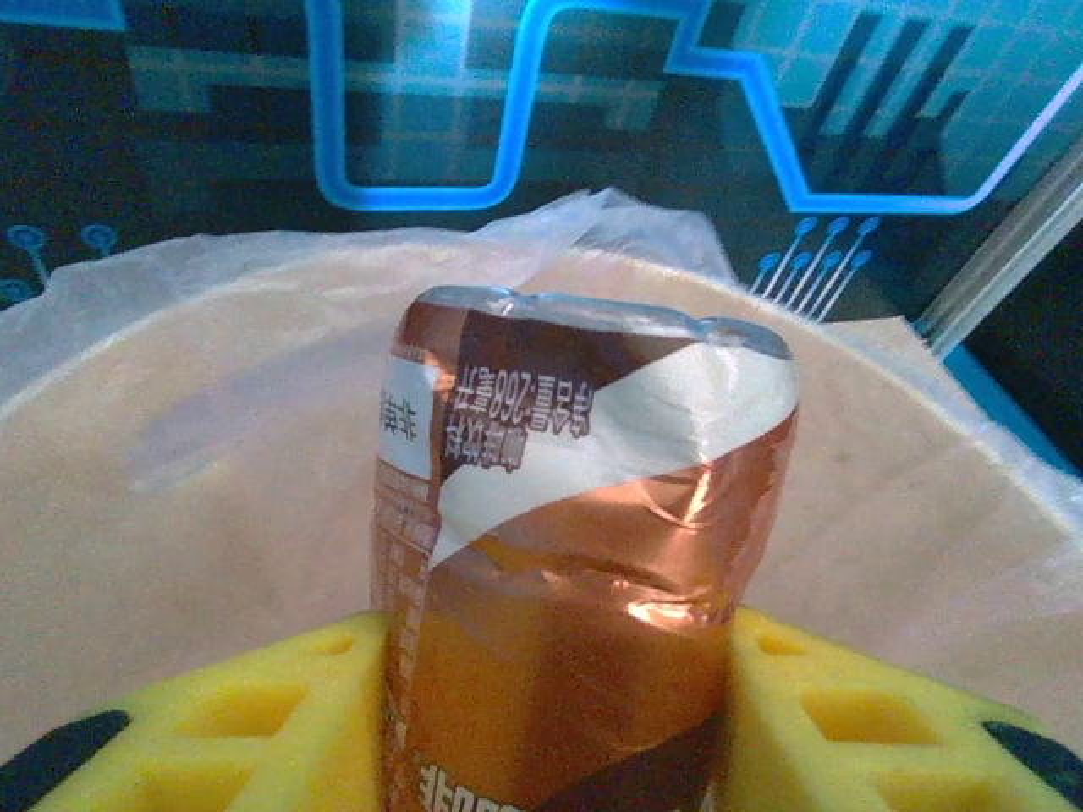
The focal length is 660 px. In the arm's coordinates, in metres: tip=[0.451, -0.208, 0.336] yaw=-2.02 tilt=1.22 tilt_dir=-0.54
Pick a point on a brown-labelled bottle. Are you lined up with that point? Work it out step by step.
Brown-labelled bottle: pixel (576, 576)
Spot straight below the gripper: (550, 647)
Offset right in the picture ≈ -0.003 m
Offset up in the picture ≈ -0.003 m
Picture right, in the arm's axes = (cos(yaw), sin(yaw)) = (cos(-2.02), sin(-2.02)) = (-0.434, -0.901)
Picture up, in the arm's axes = (-sin(yaw), cos(yaw)) = (0.901, -0.434)
Move = offset right × picture right + offset up × picture up = -0.003 × (-0.434, -0.901) + (-0.003) × (0.901, -0.434) = (-0.001, 0.004) m
New position = tip + move = (0.451, -0.208) + (-0.001, 0.004) = (0.450, -0.204) m
Distance to move = √((-0.001)² + 0.004²) = 0.004 m
Lined up (within 0.02 m)? 0.004 < 0.02, so yes
